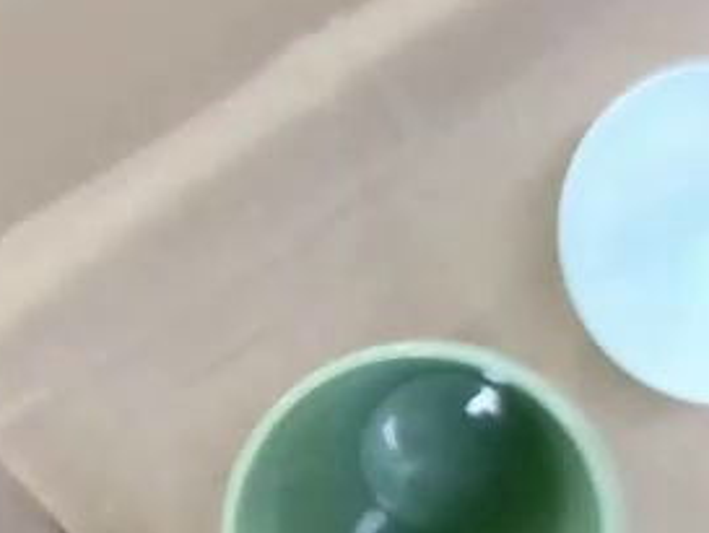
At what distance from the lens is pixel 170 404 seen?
1.190ft

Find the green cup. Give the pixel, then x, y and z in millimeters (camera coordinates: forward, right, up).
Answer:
(419, 529), at (343, 25, -98)

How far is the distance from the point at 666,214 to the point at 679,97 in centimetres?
4.0

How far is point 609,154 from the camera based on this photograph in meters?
0.306

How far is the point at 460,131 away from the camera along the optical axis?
357mm

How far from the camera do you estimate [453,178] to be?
0.358 m

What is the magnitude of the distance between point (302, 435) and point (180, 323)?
5.49 inches

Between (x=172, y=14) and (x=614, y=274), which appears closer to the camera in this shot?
(x=614, y=274)

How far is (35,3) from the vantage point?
0.390 meters

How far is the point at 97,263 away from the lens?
363 mm

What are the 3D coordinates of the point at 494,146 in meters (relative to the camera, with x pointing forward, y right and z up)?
(0.357, 0.053, 0.046)

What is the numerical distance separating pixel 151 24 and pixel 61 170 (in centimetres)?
7.2

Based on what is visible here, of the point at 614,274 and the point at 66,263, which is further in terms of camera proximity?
the point at 66,263

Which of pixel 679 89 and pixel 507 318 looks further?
pixel 507 318

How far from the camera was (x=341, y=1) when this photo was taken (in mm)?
376

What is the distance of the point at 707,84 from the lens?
0.993ft

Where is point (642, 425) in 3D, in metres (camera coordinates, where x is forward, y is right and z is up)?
(0.344, 0.110, -0.059)

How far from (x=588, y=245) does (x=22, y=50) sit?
25.3 centimetres
